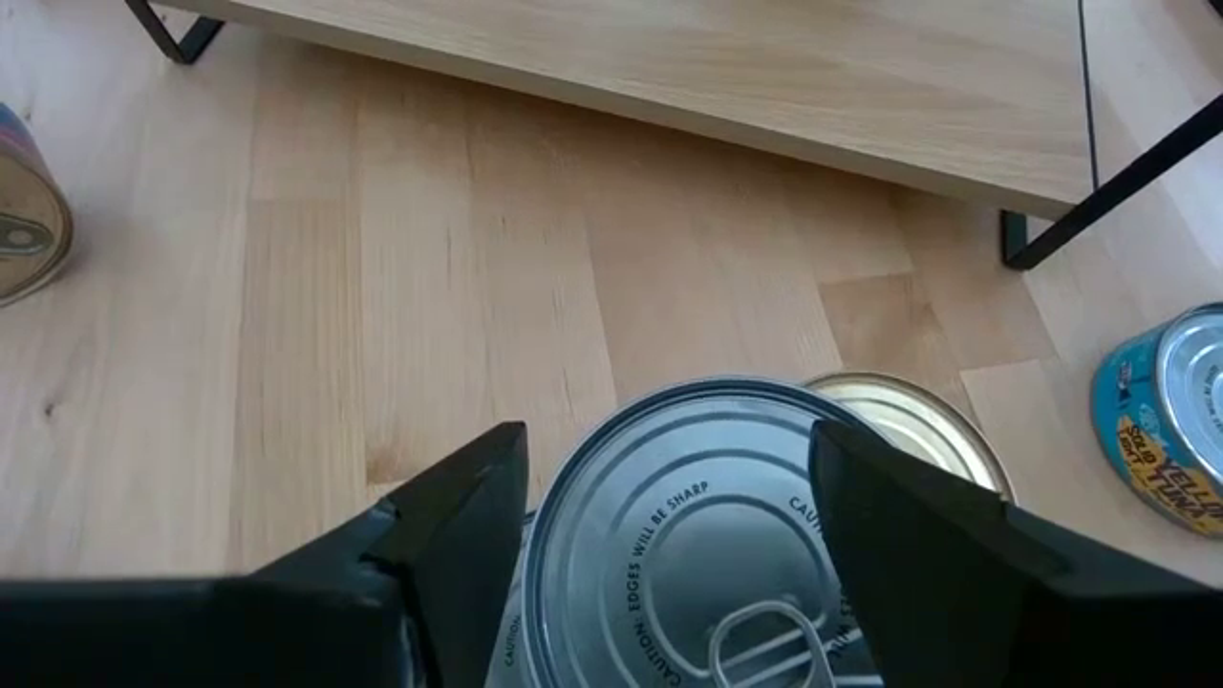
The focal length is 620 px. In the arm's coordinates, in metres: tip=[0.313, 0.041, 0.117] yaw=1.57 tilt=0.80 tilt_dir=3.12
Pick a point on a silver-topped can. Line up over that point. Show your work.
Silver-topped can: pixel (717, 536)
Spot straight below the gripper: (654, 484)
Error right in the picture ≈ 0.013 m
Error up in the picture ≈ -0.011 m
Picture right, in the arm's axes = (cos(yaw), sin(yaw)) = (cos(1.57), sin(1.57)) = (0.001, 1.000)
Picture up, in the arm's axes = (-sin(yaw), cos(yaw)) = (-1.000, 0.001)
Move = error right × picture right + error up × picture up = 0.013 × (0.001, 1.000) + (-0.011) × (-1.000, 0.001) = (0.011, 0.013) m
New position = tip + move = (0.313, 0.041) + (0.011, 0.013) = (0.324, 0.054) m
Length of the move = √(0.011² + 0.013²) = 0.017 m
Lined up before moving (within 0.02 m)? 0.017 < 0.02, so yes
